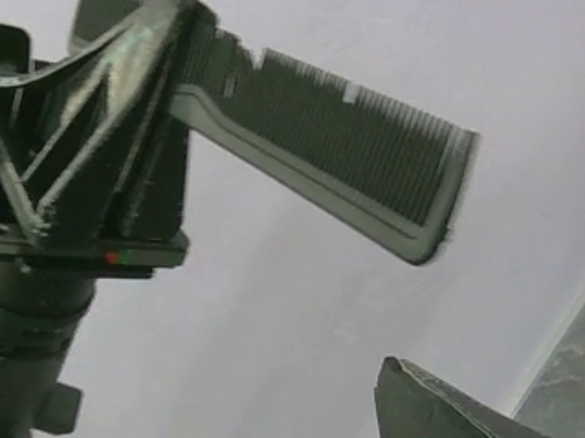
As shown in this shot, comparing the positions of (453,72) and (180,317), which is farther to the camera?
(453,72)

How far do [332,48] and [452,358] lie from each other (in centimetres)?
35.3

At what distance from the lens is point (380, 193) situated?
0.468 feet

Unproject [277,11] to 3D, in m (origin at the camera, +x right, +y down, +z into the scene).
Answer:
(-0.016, -0.193, 0.693)

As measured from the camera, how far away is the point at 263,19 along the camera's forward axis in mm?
688

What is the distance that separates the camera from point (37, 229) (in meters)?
0.216

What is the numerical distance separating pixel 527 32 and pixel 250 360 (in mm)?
436

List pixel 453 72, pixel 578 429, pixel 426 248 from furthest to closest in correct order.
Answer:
pixel 453 72
pixel 578 429
pixel 426 248

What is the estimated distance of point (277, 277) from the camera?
0.724 metres

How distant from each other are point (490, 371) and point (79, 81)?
0.681m

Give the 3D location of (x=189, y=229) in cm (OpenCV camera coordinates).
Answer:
(-10.0, 1.1, 68.7)

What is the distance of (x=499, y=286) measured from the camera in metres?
0.806

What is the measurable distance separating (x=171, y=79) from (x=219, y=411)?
22.43 inches

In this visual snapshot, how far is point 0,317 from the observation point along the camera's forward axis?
0.262m

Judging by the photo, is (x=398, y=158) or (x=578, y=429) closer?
(x=398, y=158)

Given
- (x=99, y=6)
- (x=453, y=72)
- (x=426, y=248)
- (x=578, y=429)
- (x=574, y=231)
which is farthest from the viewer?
(x=574, y=231)

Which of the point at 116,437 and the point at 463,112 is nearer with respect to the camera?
the point at 116,437

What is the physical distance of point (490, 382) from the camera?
32.10 inches

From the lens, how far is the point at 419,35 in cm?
74.2

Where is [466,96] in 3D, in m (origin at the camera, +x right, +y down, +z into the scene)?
(0.173, -0.123, 0.767)

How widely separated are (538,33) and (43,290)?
66.1 centimetres

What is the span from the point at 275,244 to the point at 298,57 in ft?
0.593

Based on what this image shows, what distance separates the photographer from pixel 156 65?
20.2 centimetres
